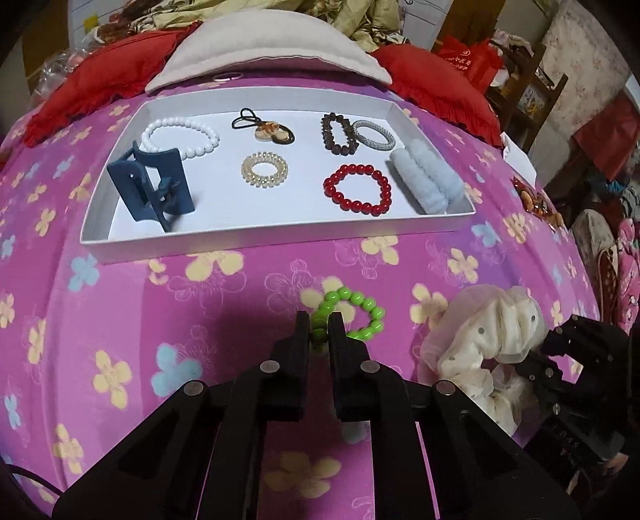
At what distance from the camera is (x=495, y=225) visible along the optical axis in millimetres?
258

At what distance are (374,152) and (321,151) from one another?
0.066 meters

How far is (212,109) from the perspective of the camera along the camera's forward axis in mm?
243

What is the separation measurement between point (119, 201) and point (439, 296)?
0.297m

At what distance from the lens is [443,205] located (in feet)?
0.677

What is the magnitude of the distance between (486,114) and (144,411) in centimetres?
70.1

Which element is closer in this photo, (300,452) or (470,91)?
(300,452)

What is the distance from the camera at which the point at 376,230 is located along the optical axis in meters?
0.189

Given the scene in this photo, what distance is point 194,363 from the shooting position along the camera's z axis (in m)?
0.130

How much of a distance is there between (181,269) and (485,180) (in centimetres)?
41.4

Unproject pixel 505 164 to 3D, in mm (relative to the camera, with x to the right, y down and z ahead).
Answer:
(403, -209, 382)

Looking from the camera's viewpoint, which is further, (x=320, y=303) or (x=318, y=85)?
(x=318, y=85)

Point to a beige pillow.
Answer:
[263, 51]

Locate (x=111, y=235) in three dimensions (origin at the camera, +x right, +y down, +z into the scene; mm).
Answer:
(-170, -22, 152)

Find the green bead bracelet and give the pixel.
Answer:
(361, 316)

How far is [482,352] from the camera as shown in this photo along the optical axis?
12.4 cm

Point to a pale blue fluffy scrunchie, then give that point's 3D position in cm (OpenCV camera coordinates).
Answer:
(426, 185), at (10.2, -7.2, 20.6)

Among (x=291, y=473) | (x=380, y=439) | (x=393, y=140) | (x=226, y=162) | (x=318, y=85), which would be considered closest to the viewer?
(x=380, y=439)

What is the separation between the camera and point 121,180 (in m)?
0.119

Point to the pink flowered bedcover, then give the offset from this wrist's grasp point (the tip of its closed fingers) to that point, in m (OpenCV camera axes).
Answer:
[201,320], offset (-0.074, 0.003, 0.013)

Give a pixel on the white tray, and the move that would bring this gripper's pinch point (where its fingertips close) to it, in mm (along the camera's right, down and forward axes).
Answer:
(255,239), offset (-41, -50, 33)

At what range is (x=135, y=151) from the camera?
0.119m
